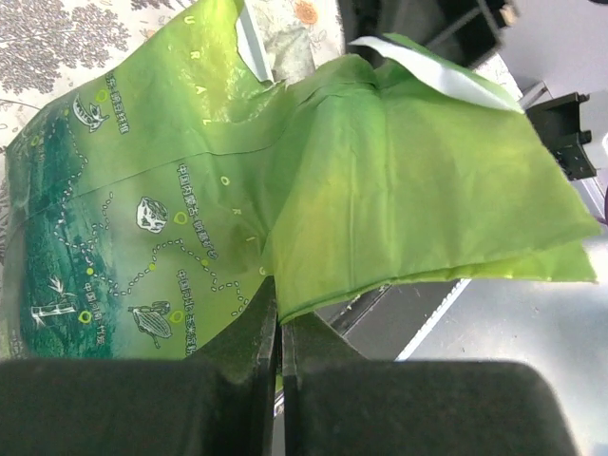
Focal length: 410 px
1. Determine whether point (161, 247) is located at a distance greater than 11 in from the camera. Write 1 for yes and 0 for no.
0
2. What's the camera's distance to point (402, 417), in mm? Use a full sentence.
In camera coordinates, point (402, 417) has a depth of 31 mm.
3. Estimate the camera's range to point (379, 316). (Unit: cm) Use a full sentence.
Looking through the camera, point (379, 316) is about 41.8 cm away.
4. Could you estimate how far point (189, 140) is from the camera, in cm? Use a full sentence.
Point (189, 140) lies at roughly 15.8 cm from the camera.
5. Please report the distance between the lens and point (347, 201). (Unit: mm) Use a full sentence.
In camera coordinates, point (347, 201) has a depth of 112 mm.
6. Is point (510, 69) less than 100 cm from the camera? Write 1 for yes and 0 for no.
1
